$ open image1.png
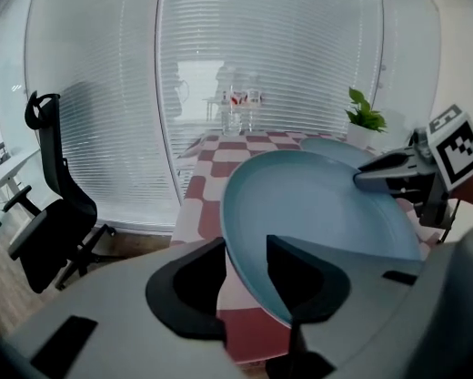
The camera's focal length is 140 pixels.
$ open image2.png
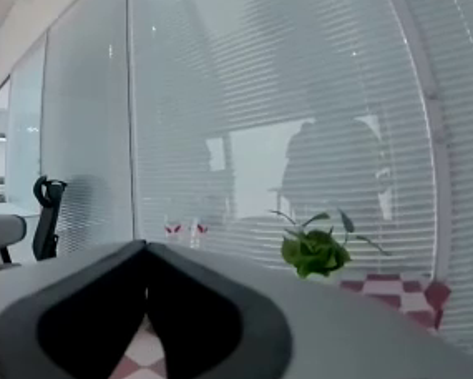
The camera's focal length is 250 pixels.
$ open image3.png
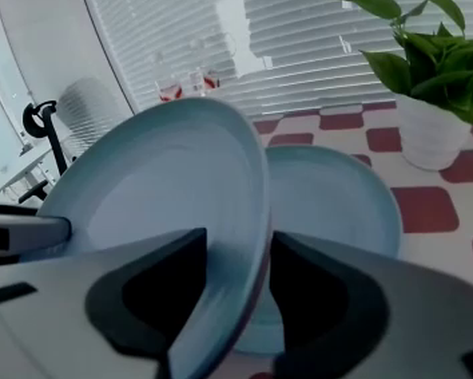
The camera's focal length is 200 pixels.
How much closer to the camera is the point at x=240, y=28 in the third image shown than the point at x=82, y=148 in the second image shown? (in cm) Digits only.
88.5
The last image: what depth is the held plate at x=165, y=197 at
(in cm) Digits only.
15.0
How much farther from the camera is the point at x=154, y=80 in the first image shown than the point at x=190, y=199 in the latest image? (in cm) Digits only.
24.1
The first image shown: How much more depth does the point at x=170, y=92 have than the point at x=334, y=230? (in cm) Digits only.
29.0
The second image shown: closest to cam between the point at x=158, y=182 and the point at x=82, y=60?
point at x=158, y=182
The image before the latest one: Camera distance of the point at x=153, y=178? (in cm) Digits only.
101.8
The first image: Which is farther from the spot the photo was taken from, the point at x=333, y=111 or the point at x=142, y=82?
point at x=333, y=111
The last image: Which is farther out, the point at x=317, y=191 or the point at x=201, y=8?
point at x=201, y=8
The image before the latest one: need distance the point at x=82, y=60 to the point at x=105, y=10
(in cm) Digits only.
35.1
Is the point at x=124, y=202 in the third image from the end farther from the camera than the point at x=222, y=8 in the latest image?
Yes
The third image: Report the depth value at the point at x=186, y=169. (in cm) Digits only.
14.9
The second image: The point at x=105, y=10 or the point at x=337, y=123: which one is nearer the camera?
point at x=337, y=123
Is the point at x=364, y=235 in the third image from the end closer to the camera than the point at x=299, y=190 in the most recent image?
Yes
